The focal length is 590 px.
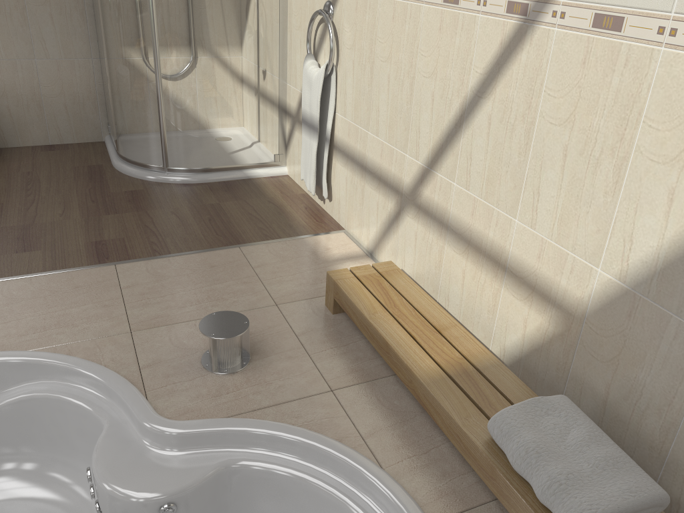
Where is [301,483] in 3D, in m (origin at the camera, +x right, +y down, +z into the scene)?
(-0.10, 0.58, 1.51)

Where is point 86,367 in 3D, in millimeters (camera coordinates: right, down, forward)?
(-749, 324, 1736)

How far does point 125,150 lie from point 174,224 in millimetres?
805

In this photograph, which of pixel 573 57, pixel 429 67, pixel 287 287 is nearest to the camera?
pixel 573 57

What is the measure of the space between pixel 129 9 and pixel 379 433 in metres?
2.36

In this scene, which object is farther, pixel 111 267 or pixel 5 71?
pixel 5 71

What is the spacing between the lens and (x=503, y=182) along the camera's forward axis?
168 cm

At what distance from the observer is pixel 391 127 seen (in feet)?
7.26

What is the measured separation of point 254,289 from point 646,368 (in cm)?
135

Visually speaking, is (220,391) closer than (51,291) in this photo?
Yes

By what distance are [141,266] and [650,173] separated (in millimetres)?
1809

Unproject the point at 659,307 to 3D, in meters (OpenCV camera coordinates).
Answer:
(0.68, 0.11, 1.27)

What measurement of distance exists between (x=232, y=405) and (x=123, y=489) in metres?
0.34

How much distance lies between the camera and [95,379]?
5.62 feet

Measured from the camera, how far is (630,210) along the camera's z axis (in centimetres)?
130

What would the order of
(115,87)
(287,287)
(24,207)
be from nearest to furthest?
(287,287)
(24,207)
(115,87)

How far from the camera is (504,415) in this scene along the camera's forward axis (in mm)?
1360

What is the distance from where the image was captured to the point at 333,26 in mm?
2540

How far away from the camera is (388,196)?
2.31 m

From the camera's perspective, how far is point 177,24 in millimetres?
2835

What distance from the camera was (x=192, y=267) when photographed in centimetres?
235

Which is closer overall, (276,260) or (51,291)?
(51,291)

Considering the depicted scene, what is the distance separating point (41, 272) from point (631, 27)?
208 centimetres
